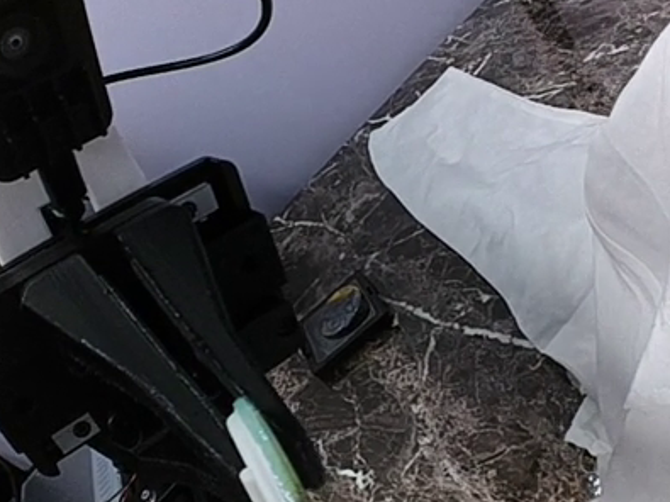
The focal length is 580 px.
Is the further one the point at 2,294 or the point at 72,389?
the point at 72,389

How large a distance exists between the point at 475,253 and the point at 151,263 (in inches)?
11.10

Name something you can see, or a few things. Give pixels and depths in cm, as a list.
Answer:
- small black square tray [343,317]: 42.3 cm

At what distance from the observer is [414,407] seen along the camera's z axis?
0.34 m

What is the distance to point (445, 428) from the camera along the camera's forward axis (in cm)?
30.9

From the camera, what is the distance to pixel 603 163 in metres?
0.19

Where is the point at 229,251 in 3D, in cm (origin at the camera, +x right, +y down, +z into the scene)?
(-3.2, 0.0, 17.4)

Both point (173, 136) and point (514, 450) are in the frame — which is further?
point (173, 136)

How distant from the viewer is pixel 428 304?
0.39 metres

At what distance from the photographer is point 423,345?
1.207ft

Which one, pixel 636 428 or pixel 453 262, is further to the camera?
pixel 453 262

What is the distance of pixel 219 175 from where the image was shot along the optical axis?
0.584 feet

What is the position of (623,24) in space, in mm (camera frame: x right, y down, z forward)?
(262, -208, 458)

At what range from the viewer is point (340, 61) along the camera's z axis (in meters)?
0.69

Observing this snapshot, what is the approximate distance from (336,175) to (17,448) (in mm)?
525

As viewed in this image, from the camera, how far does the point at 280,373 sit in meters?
0.45

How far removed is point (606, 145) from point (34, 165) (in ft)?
0.56

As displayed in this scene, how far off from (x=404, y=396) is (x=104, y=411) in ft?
0.76
